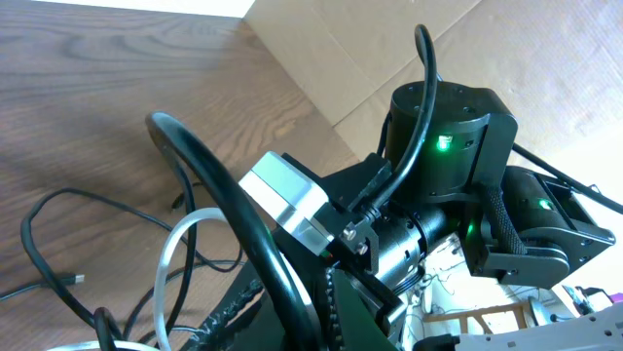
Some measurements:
Operator: Give me the range from the camera to point x=538, y=189. Answer in m. Leave out the unit.
Robot: 0.224
Operator: Report the depth value at point x=106, y=174. Answer in m. Leave out the unit.
Robot: 0.385
Operator: In this picture, how far from the camera is point x=83, y=326, in m? Leave out the unit.
Robot: 0.292
Operator: How far back from the lens is point x=439, y=306, in m? Leave out the unit.
Robot: 2.566
Operator: How far from the camera would you say point x=512, y=131 is, in m? Leave out the unit.
Robot: 0.176
Operator: Depth reading at point x=385, y=113, in m? Leave out the unit.
Robot: 0.877
Operator: distance camera point x=22, y=153
Answer in m. Leave out the unit.
Robot: 0.333
